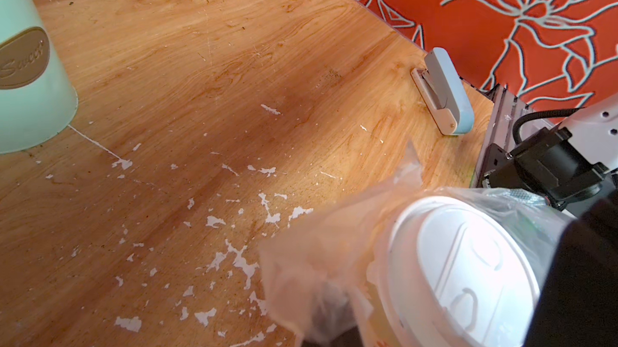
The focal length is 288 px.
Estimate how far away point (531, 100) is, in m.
0.658
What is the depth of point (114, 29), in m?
0.377
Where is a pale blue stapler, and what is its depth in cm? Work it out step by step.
Position in the image: (443, 95)
Endpoints: (425, 56), (464, 133)
Size in pixels = √((464 - 425)² + (133 - 56)²) = 86 px
True size ≈ 15.1 cm
Depth = focal length × true size / size in pixels = 288 × 15.1 / 86 = 50.6 cm
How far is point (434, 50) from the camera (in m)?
0.515
